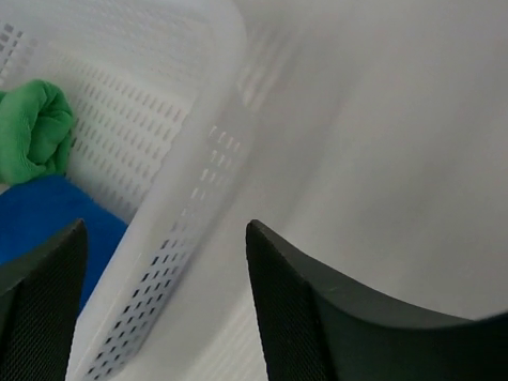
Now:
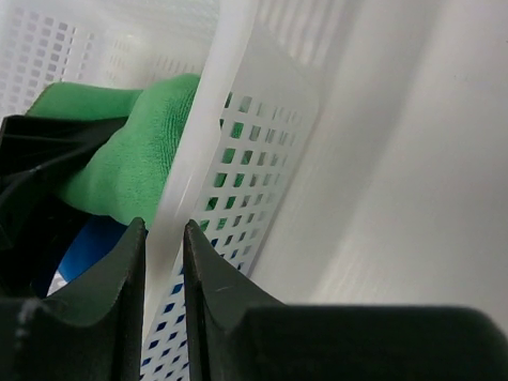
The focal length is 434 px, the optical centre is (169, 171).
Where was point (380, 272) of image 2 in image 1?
hidden
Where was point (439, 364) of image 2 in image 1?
on the gripper
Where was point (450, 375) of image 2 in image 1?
on the gripper
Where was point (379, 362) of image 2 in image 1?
on the gripper
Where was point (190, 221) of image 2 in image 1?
moved
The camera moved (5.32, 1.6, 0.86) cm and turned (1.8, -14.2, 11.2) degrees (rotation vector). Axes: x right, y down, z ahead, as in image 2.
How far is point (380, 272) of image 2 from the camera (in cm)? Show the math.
Match in image 1: hidden, so can't triangulate
Estimated depth ≈ 20.0 cm
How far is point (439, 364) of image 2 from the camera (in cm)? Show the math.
Match in image 1: it moves with the camera, so can't triangulate
Estimated depth ≈ 3.6 cm
